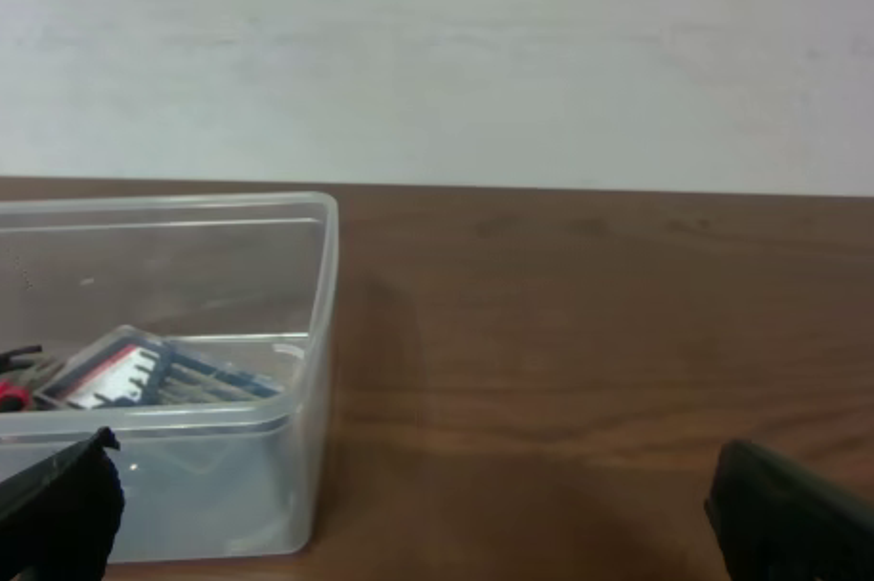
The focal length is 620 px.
What's the range from the camera to the container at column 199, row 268? -> 38.6 centimetres
Do I correct left or right to get aligned with the container? -> left
